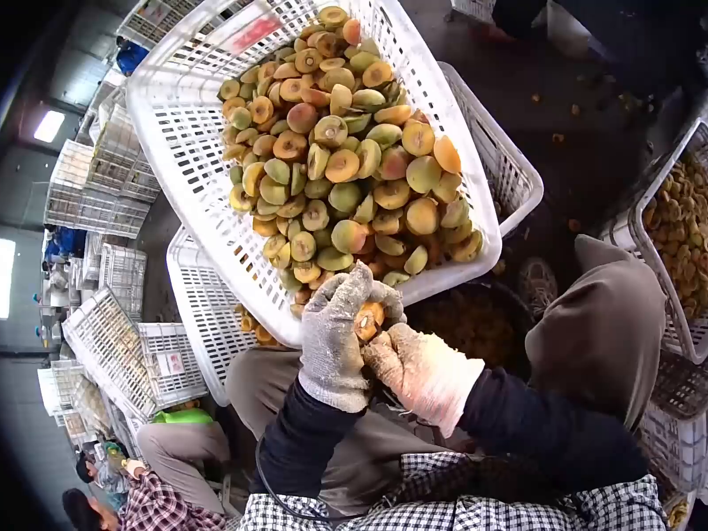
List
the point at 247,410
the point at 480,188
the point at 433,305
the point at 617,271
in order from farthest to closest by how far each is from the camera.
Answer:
the point at 433,305 → the point at 247,410 → the point at 480,188 → the point at 617,271

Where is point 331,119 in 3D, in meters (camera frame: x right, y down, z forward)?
(-0.035, -0.194, 0.327)

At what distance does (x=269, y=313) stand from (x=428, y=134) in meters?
0.346

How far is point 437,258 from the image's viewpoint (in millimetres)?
383

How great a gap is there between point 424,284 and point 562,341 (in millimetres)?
196

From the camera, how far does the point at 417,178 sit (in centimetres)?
33.0

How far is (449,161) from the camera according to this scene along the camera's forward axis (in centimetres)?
30.2

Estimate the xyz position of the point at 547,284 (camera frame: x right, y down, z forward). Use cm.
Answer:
(43.9, 4.1, 50.6)

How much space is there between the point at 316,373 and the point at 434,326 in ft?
1.394

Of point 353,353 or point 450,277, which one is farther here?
point 450,277

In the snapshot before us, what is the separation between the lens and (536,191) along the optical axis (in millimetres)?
334

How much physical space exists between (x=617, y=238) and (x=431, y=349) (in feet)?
1.564

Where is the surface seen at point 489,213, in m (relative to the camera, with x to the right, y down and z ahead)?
(0.162, -0.064, 0.296)

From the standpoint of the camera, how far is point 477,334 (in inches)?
20.20

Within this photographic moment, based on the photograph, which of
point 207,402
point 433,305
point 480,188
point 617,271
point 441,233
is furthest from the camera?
point 207,402

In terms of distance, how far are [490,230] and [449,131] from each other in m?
0.135

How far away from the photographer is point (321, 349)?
21.2cm

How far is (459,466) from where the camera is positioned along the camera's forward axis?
25.8 centimetres

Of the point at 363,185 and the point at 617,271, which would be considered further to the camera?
the point at 363,185

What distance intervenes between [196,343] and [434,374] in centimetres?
70.4

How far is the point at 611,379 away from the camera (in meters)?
0.144

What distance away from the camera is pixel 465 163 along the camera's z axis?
0.922 feet

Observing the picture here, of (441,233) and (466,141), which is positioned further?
(441,233)
